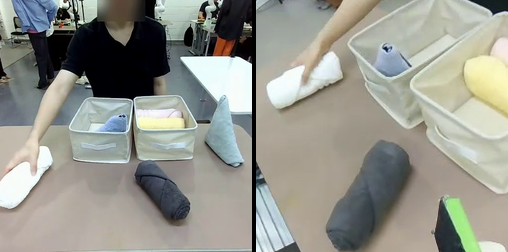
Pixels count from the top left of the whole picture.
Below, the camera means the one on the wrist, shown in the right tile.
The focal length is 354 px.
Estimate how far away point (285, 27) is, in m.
3.522
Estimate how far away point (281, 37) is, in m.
3.405
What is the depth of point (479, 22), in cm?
73.6
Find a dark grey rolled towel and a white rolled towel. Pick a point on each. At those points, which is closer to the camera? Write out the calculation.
Dark grey rolled towel: pixel (368, 194), depth ≈ 57.8 cm
White rolled towel: pixel (285, 90), depth ≈ 93.6 cm
Depths: 57.8 < 93.6
Closer: dark grey rolled towel
